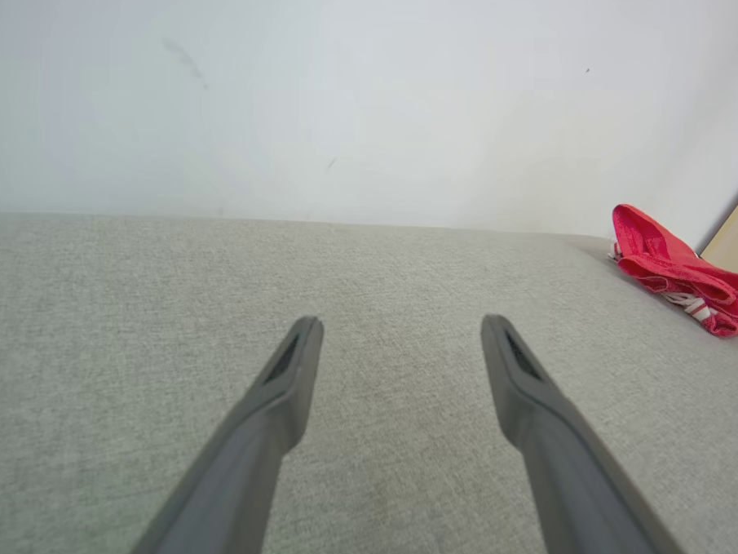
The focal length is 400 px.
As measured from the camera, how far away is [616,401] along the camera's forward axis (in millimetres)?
202

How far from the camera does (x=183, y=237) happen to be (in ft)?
0.806

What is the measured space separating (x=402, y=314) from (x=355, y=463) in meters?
0.098

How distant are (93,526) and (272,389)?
6.6cm

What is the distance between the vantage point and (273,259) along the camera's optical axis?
245 millimetres

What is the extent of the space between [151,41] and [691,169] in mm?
1061

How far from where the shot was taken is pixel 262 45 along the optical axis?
0.382 meters

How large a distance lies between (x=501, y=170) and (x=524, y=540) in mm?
576

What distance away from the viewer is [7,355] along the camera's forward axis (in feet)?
0.458

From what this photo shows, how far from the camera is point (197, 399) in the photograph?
0.463 ft

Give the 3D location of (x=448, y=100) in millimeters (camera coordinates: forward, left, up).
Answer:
(510, -103, 227)

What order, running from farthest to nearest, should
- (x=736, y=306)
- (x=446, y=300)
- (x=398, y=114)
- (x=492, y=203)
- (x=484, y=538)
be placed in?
(x=492, y=203) > (x=398, y=114) > (x=736, y=306) > (x=446, y=300) > (x=484, y=538)

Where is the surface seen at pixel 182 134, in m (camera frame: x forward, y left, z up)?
(0.394, 0.180, 0.138)

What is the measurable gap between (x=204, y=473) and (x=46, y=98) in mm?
400

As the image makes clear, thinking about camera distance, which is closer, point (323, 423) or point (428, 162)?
point (323, 423)

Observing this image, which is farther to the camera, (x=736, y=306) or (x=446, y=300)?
(x=736, y=306)

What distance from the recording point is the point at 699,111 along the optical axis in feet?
2.484

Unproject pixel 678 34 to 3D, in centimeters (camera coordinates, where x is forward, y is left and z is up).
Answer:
(61.8, -51.5, 40.5)

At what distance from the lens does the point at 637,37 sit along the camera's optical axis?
58.8cm

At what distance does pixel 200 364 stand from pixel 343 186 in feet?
1.259

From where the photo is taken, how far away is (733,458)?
0.189m

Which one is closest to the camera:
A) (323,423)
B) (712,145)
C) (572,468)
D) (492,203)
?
(572,468)

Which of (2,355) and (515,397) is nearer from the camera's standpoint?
(515,397)
